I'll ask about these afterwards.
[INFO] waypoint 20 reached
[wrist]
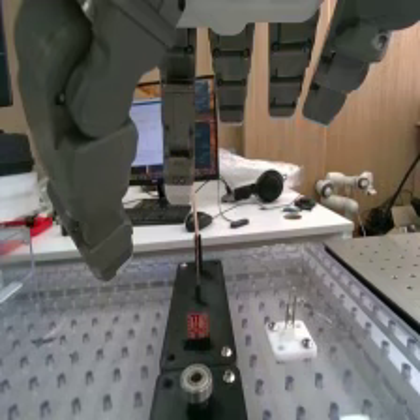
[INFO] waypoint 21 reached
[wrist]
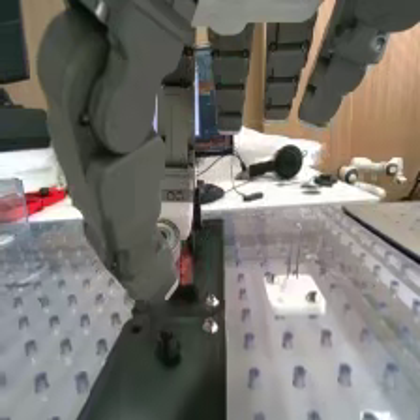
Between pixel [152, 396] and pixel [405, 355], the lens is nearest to pixel [152, 396].
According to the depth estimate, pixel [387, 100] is 2.451 m from the camera.
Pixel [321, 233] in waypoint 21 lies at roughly 0.311 m from the camera.
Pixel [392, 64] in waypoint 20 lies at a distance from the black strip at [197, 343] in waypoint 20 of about 3.201 m.
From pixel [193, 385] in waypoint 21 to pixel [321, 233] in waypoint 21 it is 0.236 m.
